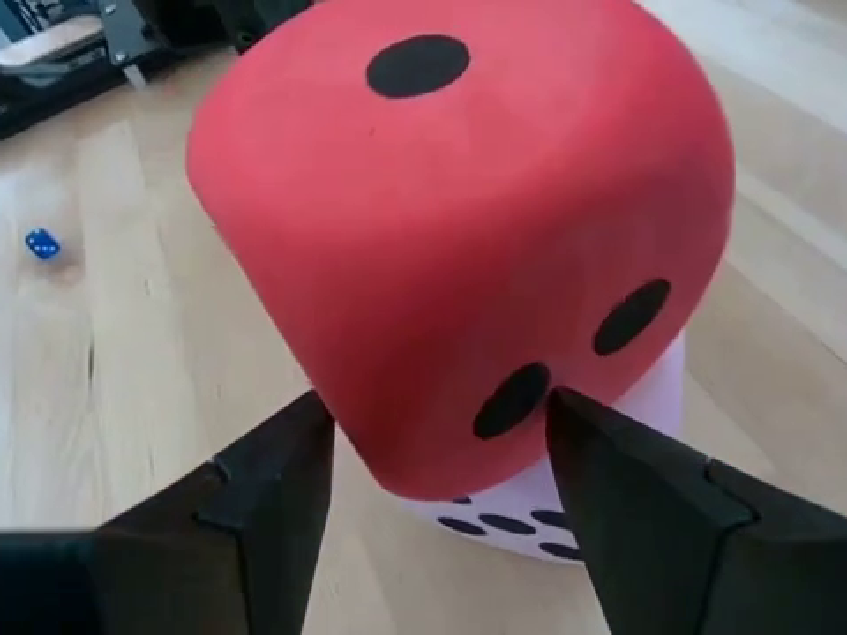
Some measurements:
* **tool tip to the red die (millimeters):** 48
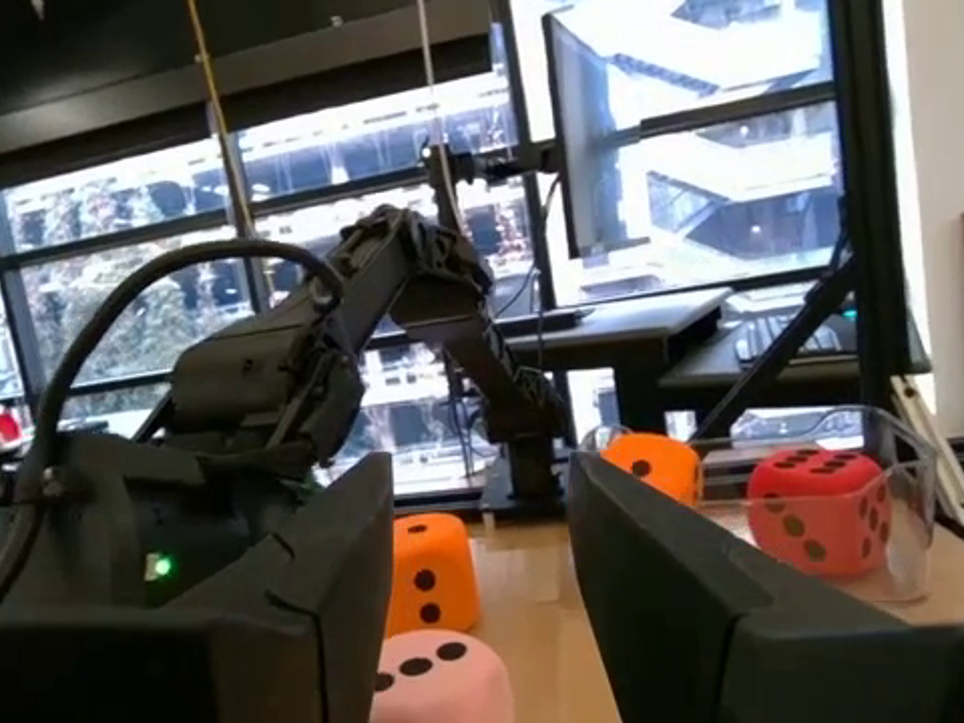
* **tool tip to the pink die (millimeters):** 264
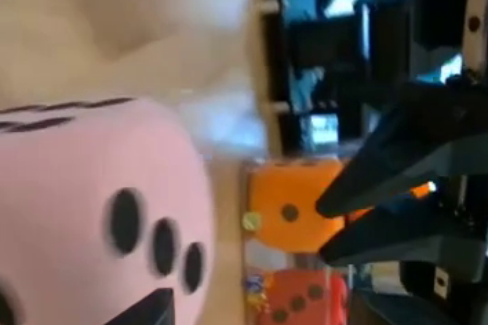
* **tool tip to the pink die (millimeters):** 58
